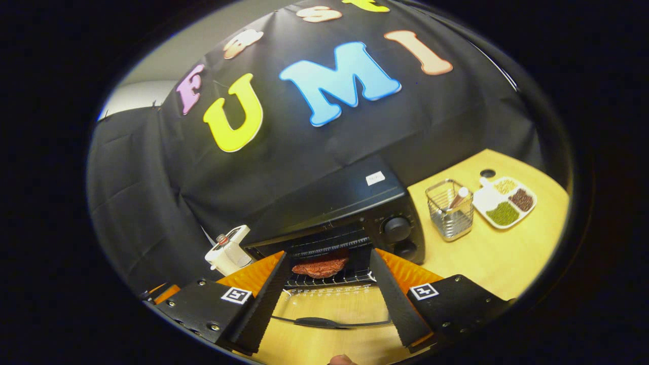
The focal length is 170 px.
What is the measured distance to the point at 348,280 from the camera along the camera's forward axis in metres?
0.24

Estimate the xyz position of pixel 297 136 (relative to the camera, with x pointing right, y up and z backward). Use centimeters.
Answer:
(-10.0, 19.6, -53.8)

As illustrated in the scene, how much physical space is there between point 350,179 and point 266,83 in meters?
0.52

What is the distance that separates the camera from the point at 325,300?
25.2 centimetres

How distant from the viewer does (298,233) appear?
24.0cm

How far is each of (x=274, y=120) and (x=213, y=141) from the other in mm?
335

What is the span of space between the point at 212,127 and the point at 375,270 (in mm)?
806

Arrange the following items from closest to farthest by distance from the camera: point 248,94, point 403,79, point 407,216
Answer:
point 407,216 < point 403,79 < point 248,94

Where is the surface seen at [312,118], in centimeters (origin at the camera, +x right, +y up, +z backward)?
(-4.7, 25.8, -50.2)

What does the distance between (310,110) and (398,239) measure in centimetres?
50.0

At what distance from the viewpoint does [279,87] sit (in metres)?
0.47

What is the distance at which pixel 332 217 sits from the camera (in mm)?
222

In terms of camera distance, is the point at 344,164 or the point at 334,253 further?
the point at 344,164

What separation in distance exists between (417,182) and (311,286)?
50.6 centimetres

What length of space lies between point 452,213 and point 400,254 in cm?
14.8

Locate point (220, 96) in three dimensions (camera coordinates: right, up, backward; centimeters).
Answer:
(-47.3, 45.4, -50.3)

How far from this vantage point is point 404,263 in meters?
0.10

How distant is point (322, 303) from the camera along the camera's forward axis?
0.25 m

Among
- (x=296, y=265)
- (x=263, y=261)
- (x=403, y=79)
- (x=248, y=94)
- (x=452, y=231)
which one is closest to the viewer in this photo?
(x=263, y=261)

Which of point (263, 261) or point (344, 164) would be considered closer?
point (263, 261)

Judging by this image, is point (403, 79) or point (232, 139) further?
point (232, 139)

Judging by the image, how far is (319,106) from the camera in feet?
1.58

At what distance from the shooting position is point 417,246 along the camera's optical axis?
21.7cm
